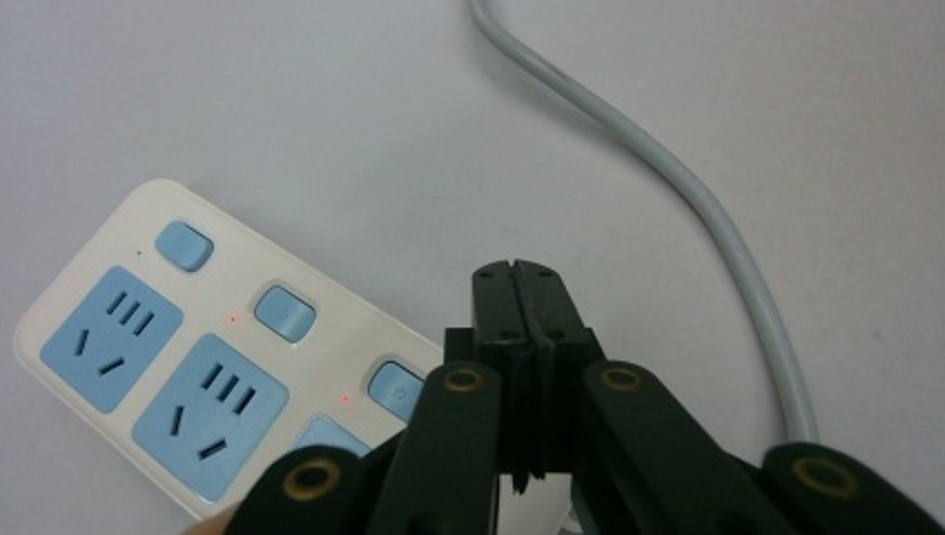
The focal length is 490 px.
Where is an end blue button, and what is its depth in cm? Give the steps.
Pixel: (181, 244)
Opposite edges: (174, 261), (195, 230)
Size in the image = √((195 - 174)² + (261 - 230)²) = 37 px
Physical size ≈ 1.1 cm
Depth = focal length × physical size / size in the image = 490 × 1.1 / 37 = 14.6 cm
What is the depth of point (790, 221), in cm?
16.4
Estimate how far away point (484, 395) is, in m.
0.07
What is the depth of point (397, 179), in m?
0.18
